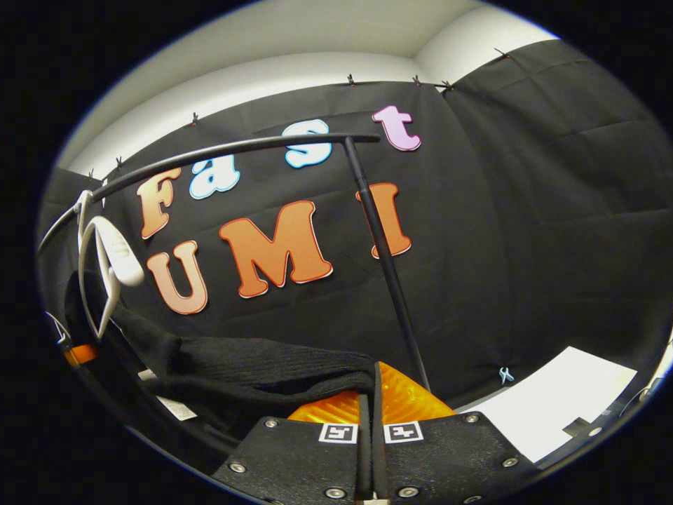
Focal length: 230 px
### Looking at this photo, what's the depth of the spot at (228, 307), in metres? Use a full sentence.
From the lens, the spot at (228, 307) is about 0.819 m away.

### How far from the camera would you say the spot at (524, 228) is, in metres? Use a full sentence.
Measured from the camera, the spot at (524, 228) is 0.784 m away.

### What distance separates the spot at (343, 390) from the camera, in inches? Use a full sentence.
The spot at (343, 390) has a depth from the camera of 3.8 in.

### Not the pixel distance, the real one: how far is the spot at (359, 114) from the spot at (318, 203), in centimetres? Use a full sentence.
The distance separating the spot at (359, 114) and the spot at (318, 203) is roughly 56.6 cm.

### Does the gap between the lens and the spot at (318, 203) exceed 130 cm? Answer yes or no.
no

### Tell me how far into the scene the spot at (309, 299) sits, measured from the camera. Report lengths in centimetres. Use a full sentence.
The camera is separated from the spot at (309, 299) by 84.0 cm.

